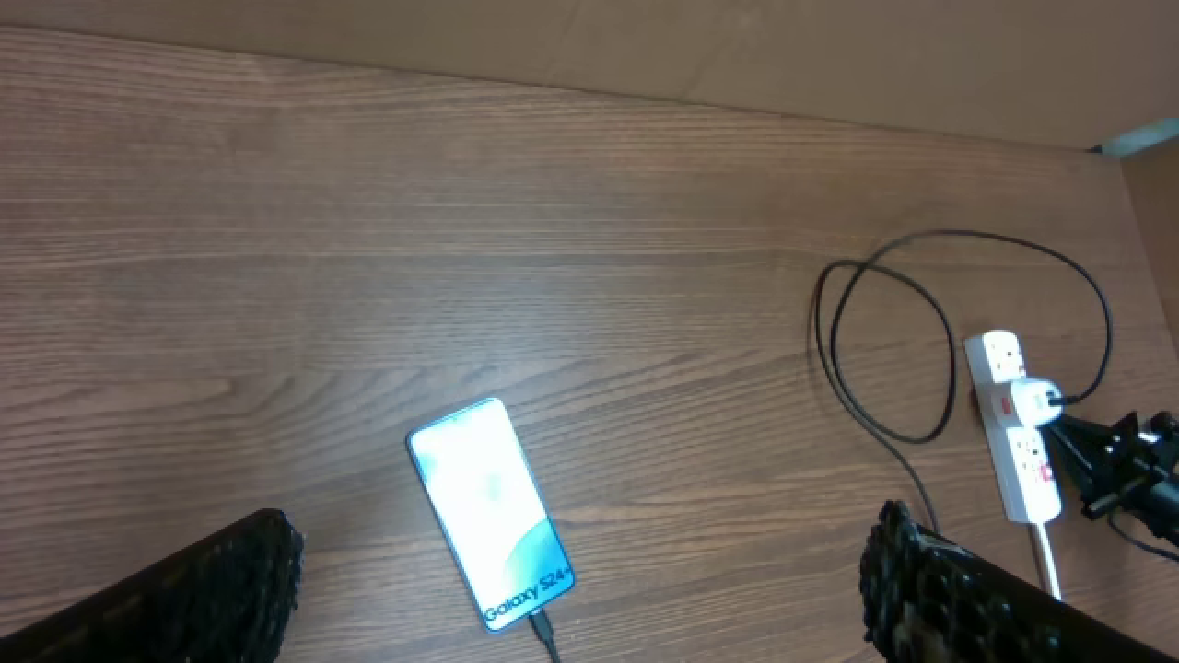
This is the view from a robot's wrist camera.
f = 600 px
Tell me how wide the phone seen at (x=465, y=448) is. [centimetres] roughly 7.4 cm
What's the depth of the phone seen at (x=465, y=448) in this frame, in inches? roughly 17.7 in
